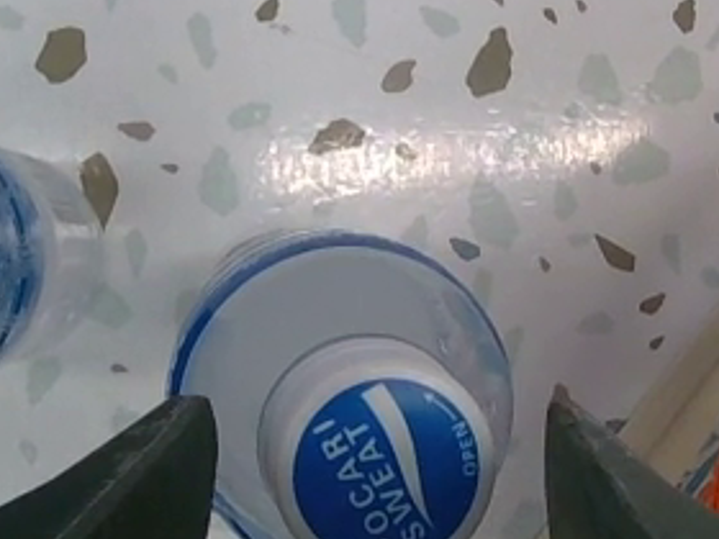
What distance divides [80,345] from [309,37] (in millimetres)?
125

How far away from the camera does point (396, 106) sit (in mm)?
337

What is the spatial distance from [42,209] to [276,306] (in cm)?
9.8

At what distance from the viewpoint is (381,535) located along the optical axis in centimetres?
13.0

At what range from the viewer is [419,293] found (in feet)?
0.56

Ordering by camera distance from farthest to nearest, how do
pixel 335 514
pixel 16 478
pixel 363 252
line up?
pixel 16 478, pixel 363 252, pixel 335 514

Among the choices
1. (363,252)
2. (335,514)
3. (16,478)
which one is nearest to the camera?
(335,514)

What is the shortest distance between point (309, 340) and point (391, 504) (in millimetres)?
36

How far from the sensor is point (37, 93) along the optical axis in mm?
325

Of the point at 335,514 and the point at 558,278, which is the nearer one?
the point at 335,514

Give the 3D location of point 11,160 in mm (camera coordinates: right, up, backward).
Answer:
(-84, 26, -248)

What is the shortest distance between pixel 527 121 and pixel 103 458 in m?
0.25

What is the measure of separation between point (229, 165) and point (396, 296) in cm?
17.6

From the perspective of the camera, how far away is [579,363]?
34.7 cm

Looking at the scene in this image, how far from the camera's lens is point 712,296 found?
1.153ft

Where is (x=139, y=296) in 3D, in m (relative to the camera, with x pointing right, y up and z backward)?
(-0.070, -0.009, -0.330)

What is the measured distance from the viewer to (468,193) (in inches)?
13.41

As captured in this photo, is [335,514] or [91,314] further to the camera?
[91,314]

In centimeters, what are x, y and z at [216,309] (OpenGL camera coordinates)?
(-2.4, -0.7, -17.4)

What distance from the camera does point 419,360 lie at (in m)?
0.13

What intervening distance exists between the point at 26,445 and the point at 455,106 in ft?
0.58

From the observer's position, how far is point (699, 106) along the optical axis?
1.145ft

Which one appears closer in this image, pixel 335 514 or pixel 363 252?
pixel 335 514
